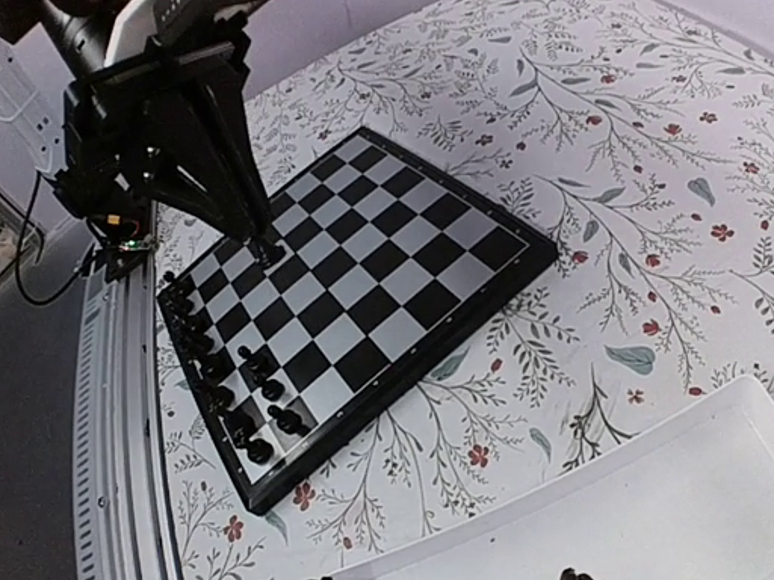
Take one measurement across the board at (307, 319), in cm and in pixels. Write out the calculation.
Real size: about 27.9 cm
Edges: (201, 411), (464, 186)
Apparent size = sqrt((464 - 201)^2 + (411 - 186)^2) = 346 px
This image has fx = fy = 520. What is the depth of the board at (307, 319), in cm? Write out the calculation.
Depth = focal length * real size / apparent size = 520 * 27.9 / 346 = 41.9 cm
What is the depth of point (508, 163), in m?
0.43
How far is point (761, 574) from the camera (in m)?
0.22
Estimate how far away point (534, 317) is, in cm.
34.6
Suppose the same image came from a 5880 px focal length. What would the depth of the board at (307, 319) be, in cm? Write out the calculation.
Depth = focal length * real size / apparent size = 5880 * 27.9 / 346 = 474.1 cm
